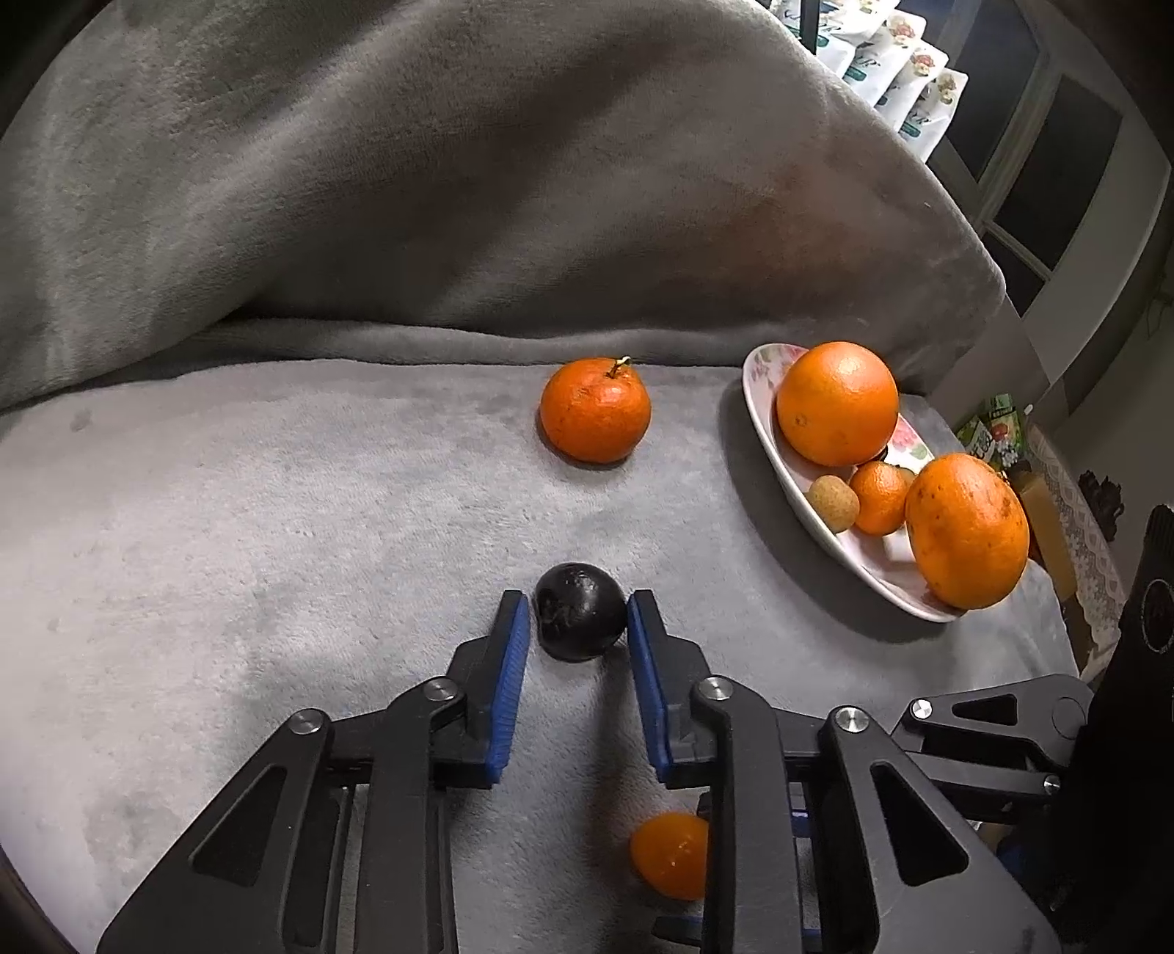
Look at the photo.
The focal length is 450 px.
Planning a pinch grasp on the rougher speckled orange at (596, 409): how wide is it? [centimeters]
4.0 cm.
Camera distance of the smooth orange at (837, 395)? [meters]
0.177 m.
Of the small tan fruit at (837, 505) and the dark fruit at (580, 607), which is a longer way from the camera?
The small tan fruit.
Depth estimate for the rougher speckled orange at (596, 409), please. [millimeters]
152 mm.
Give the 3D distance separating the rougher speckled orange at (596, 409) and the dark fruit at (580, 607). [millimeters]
69 mm.
